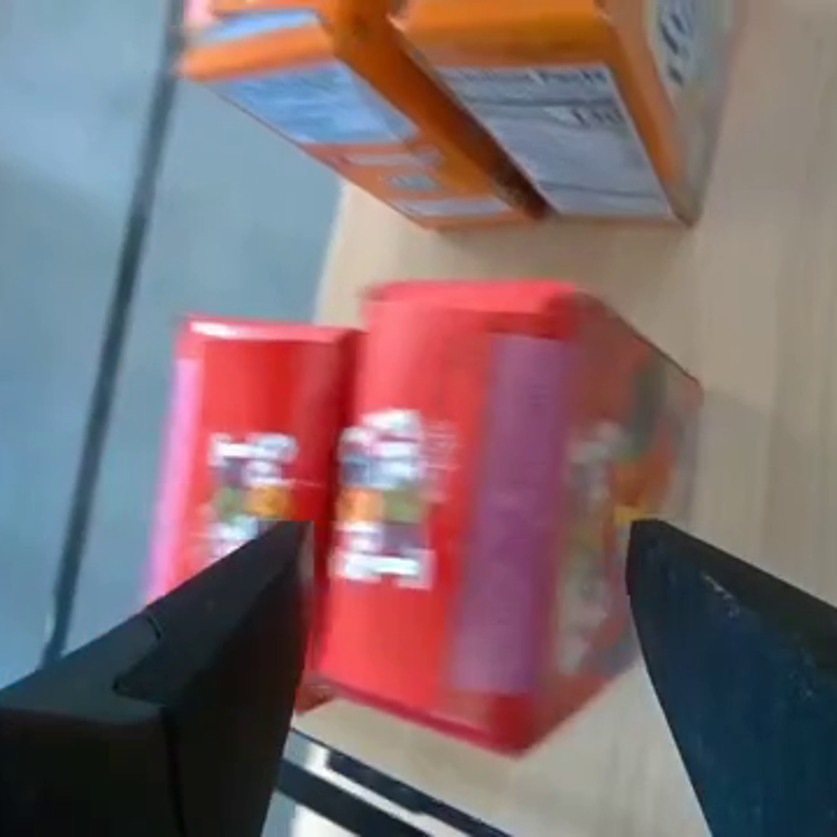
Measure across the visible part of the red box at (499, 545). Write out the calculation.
Real size: about 6.8 cm
Edges: (464, 738), (549, 281)
Apparent size = sqrt((549 - 464)^2 + (738 - 281)^2) = 465 px
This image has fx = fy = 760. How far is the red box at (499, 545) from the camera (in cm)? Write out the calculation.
Depth = focal length * real size / apparent size = 760 * 6.8 / 465 = 11.1 cm
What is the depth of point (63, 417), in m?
1.907
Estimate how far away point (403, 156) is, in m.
0.191
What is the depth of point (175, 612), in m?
0.075
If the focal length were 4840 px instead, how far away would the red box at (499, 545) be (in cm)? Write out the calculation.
Depth = focal length * real size / apparent size = 4840 * 6.8 / 465 = 70.8 cm
